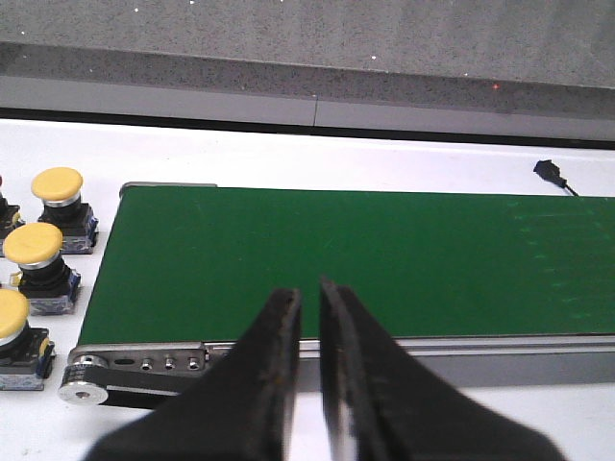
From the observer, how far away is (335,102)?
575 millimetres

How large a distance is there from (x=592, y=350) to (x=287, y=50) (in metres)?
0.426

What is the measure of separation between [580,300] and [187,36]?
479 mm

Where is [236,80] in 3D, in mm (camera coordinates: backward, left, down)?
(-545, 82, -149)

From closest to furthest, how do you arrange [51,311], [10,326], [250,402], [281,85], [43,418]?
1. [250,402]
2. [10,326]
3. [43,418]
4. [51,311]
5. [281,85]

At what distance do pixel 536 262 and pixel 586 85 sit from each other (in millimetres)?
309

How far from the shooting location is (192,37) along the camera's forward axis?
21.72 inches

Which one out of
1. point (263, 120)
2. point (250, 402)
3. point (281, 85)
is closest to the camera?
point (250, 402)

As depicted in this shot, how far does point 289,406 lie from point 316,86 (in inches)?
19.48

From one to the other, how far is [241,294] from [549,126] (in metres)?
0.493

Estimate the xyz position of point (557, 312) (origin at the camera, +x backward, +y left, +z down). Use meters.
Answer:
(-0.347, -0.182, 0.076)

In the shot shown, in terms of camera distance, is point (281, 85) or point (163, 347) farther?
point (281, 85)

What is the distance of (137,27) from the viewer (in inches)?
21.83

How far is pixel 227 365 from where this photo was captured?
0.261 feet

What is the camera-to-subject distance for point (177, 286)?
33.1cm

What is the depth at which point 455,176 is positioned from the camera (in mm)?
570

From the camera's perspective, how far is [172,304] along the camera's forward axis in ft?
1.046

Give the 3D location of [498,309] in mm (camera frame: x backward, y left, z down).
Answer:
(-344, -138, 73)

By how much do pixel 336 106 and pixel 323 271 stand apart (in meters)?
0.287

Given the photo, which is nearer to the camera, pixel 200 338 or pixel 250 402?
pixel 250 402

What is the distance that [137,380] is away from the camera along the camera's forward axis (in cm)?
28.5

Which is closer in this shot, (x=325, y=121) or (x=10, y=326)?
(x=10, y=326)

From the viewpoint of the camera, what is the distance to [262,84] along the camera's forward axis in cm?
55.1
